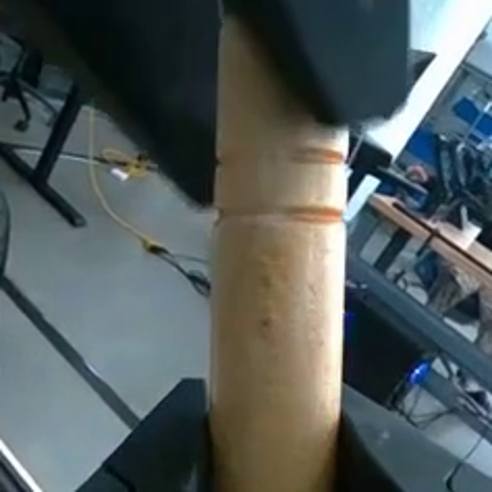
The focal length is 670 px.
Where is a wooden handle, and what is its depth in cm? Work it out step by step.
Location: (281, 185)
Edges: (213, 339), (341, 342)
Span in pixels = sqrt((341 - 213)**2 + (342 - 339)**2) = 128 px
Actual span ~ 1.7 cm
Distance from the camera = focal length * actual span / span in pixels = 670 * 1.7 / 128 = 8.9 cm
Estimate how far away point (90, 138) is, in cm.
447.2
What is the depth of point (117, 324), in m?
2.660
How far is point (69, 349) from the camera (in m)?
2.354
